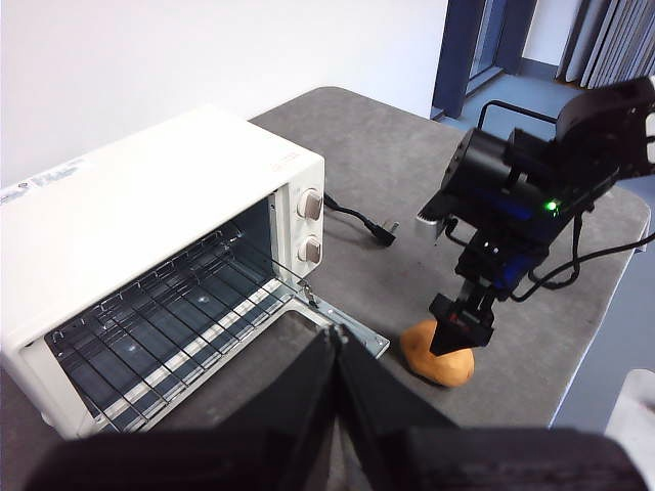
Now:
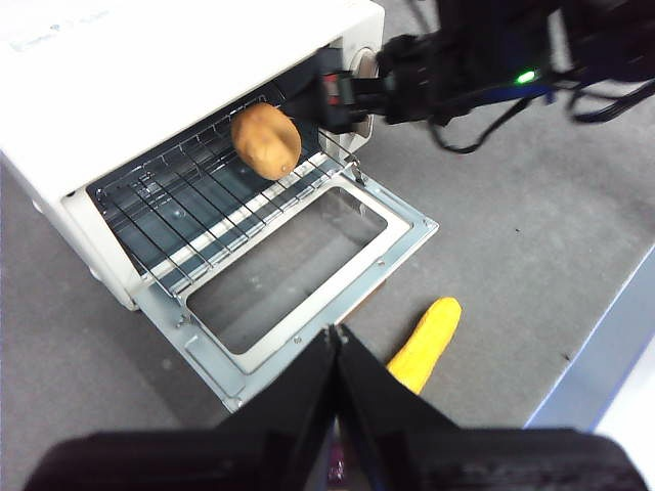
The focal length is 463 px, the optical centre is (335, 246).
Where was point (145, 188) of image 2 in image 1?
[102, 326]
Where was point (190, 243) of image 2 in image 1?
[145, 380]
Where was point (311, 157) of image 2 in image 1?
[265, 284]
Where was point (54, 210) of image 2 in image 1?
[11, 359]
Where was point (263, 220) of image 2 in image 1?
[219, 350]
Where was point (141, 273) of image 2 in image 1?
[94, 415]
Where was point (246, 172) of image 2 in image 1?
[201, 302]
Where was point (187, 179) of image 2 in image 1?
[143, 314]
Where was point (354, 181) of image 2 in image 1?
[307, 304]
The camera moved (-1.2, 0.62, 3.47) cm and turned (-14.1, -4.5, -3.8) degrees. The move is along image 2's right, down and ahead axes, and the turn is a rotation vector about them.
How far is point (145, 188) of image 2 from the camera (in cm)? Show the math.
Same point in image 1: (102, 326)
Lens distortion: small
Without the rotation = (102, 326) rotated by (14.1, 4.5, 3.8) degrees = (147, 197)
Shift in y = 197 - 188 = 9 px, too small to triangulate
Depth ≈ 55.8 cm
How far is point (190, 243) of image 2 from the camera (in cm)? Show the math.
Same point in image 1: (145, 380)
Lens distortion: small
Without the rotation = (145, 380) rotated by (14.1, 4.5, 3.8) degrees = (188, 250)
Shift in y = 250 - 243 = 7 px, too small to triangulate
Depth ≈ 49.5 cm
